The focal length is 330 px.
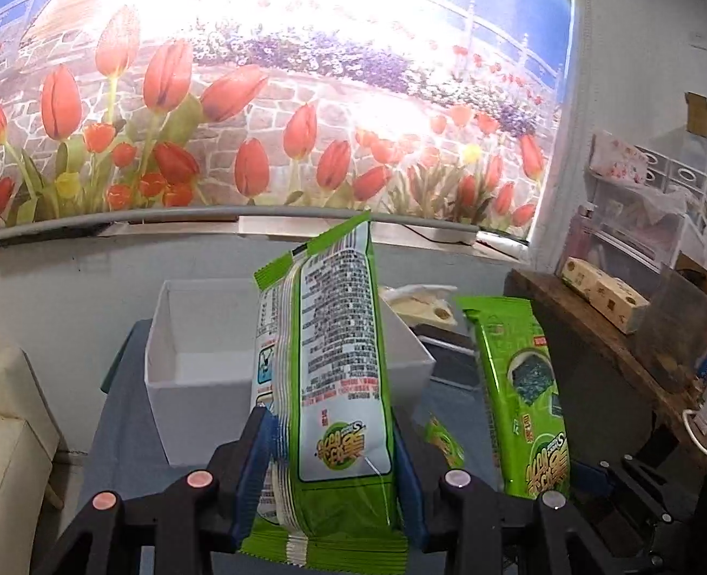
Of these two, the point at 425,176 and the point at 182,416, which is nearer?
the point at 182,416

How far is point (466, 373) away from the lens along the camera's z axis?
490 mm

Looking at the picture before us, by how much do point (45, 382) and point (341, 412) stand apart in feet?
2.974

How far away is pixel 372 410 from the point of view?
0.102 meters

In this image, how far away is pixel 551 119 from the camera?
0.701m

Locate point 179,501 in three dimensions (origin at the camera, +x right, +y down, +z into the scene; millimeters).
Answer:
(-40, 48, 57)

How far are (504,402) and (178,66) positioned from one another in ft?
1.948

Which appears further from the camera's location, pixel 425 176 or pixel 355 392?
pixel 425 176

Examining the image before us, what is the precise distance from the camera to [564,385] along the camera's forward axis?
49.27 inches

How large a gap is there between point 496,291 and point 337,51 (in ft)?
2.248

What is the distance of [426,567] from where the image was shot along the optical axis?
22.9cm

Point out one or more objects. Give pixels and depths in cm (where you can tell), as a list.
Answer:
- small green packet (443, 442)
- green seaweed snack pack (335, 366): 11.5 cm
- wooden shelf (605, 333): 56.5 cm
- white open box (183, 333): 43.2 cm

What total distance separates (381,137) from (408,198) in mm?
145

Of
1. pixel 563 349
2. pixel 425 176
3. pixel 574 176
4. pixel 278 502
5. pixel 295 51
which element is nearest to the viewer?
pixel 278 502

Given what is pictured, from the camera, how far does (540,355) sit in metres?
0.175

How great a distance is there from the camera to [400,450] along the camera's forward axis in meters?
0.091

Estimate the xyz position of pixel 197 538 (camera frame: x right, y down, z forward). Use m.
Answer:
(-0.031, 0.050, 0.047)

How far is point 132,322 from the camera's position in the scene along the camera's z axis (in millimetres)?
576
